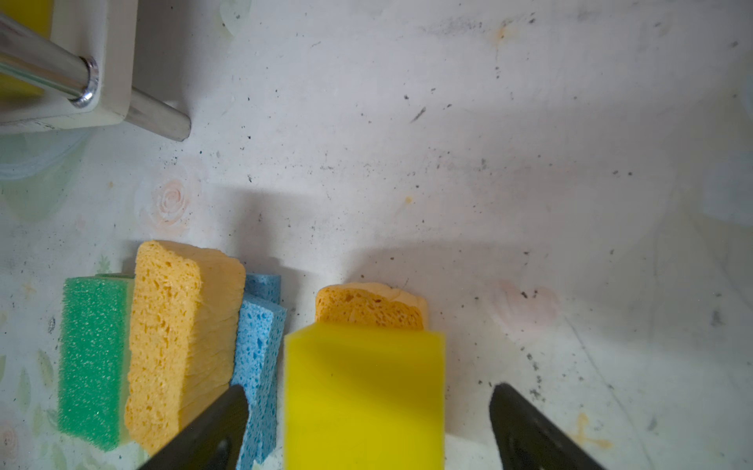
From the camera's view, can you rule out the green sponge seen at x=95, y=355 being to the left of the blue sponge seen at x=262, y=315?

No.

Which direction, left or right, would you tug the yellow sponge seen at x=189, y=282 to get it nearer the middle of the image?

Right.

Is a leftward move in the image the correct choice for getting from the smooth bright-yellow sponge seen at x=364, y=376 to the yellow sponge seen at x=189, y=282?

Yes.

If you crop this photo from the top edge downward, is the yellow sponge seen at x=189, y=282 the last of the two to be cut away, compared with the smooth bright-yellow sponge seen at x=364, y=376?

No.

Which side of the green sponge seen at x=95, y=355, right or left from the camera's view, is nearer to the smooth bright-yellow sponge seen at x=364, y=376 for a hand to reach in?

Right.

To tow the blue sponge seen at x=262, y=315 toward the nearer side edge of the picture, do you pull it left?

Yes.

